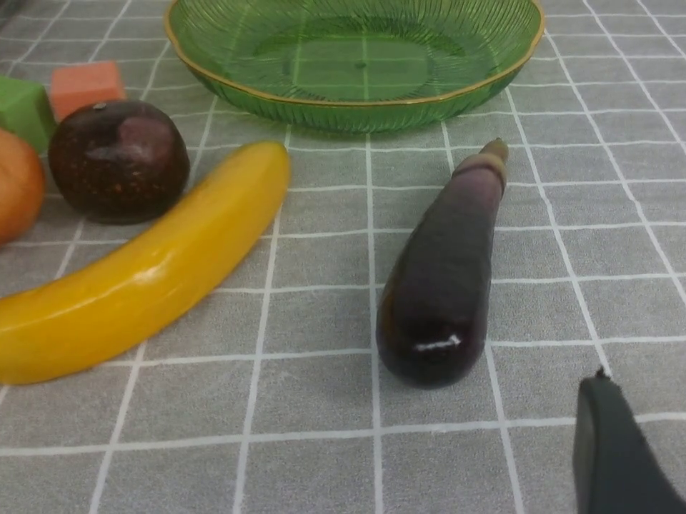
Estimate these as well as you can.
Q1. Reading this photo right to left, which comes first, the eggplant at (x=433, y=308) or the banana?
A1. The eggplant.

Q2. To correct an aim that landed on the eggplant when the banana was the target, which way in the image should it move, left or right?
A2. Left.

